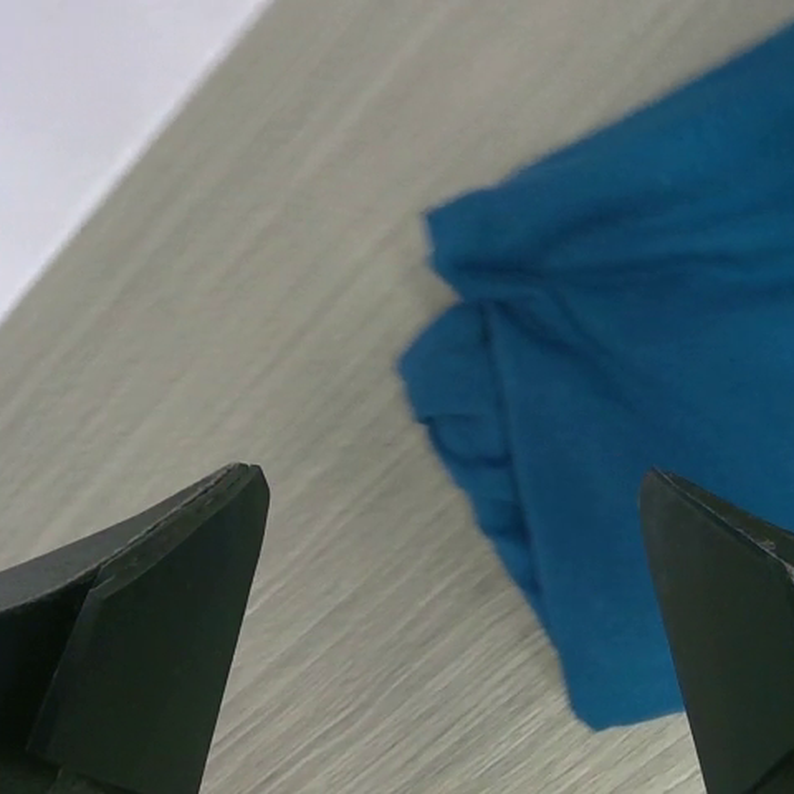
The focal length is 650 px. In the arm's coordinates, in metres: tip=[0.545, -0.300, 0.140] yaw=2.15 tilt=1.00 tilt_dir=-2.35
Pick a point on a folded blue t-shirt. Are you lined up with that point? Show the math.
Folded blue t-shirt: at (730, 333)
Going straight down, the gripper lands at: (527, 472)
Gap right in the image ≈ 0.067 m
Gap up in the image ≈ 0.044 m
Image right, in the arm's axes = (cos(yaw), sin(yaw)) = (cos(2.15), sin(2.15)) = (-0.547, 0.837)
Image up, in the arm's axes = (-sin(yaw), cos(yaw)) = (-0.837, -0.547)
Move = gap right × image right + gap up × image up = 0.067 × (-0.547, 0.837) + 0.044 × (-0.837, -0.547) = (-0.073, 0.032) m
Target = tip + move = (0.545, -0.300) + (-0.073, 0.032) = (0.472, -0.268) m
Distance to move = √((-0.073)² + 0.032²) = 0.080 m
Lined up (within 0.02 m)? 0.080 ≥ 0.02, so no
